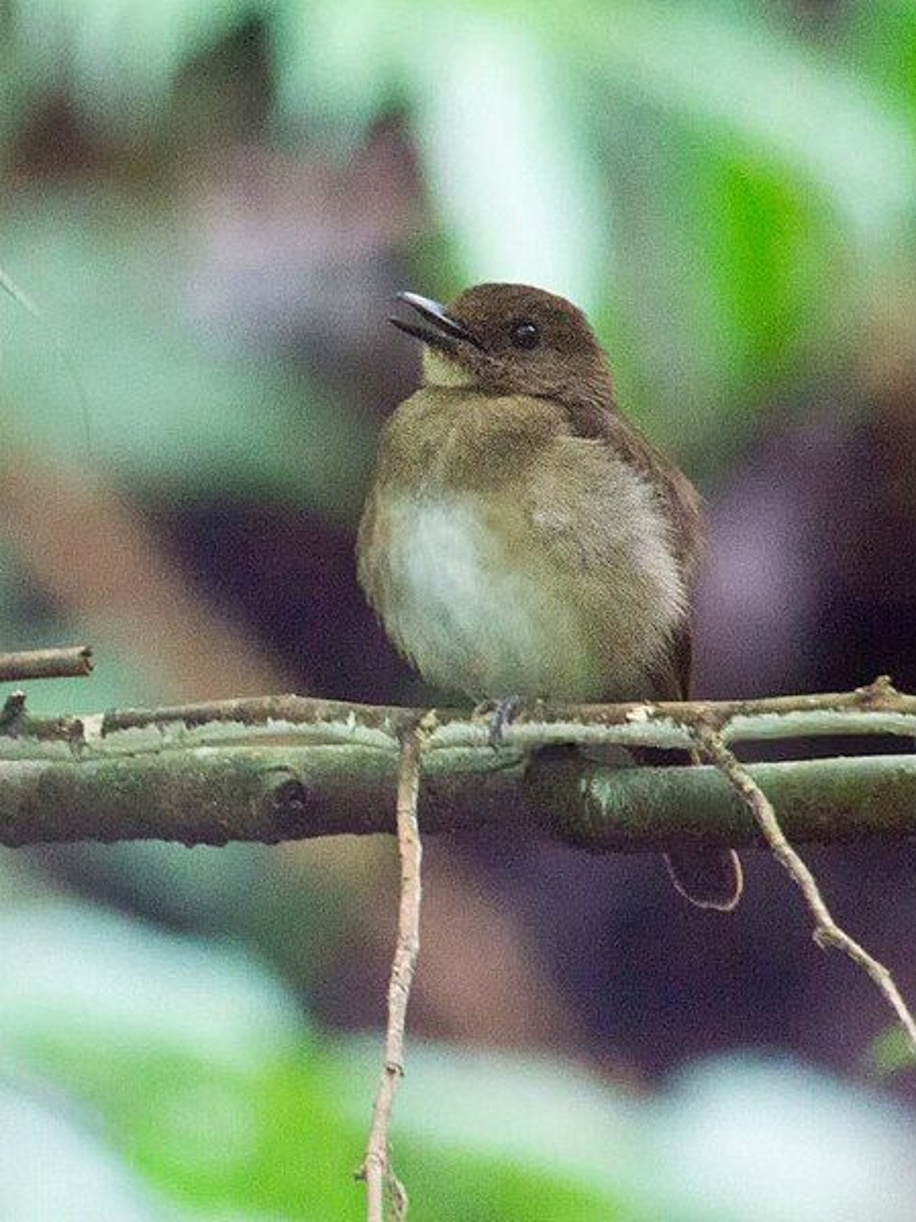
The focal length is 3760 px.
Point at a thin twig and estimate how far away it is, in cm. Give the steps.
Location: (396, 988)
Edge pixels: (380, 1220), (417, 727)
Size in the image = √((417 − 380)² + (1220 − 727)²) = 494 px
Physical size ≈ 8.2 cm
Depth = focal length × physical size / size in the image = 3760 × 8.2 / 494 = 62.4 cm
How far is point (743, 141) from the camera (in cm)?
91.4
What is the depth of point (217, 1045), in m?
0.814
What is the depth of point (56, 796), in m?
0.735
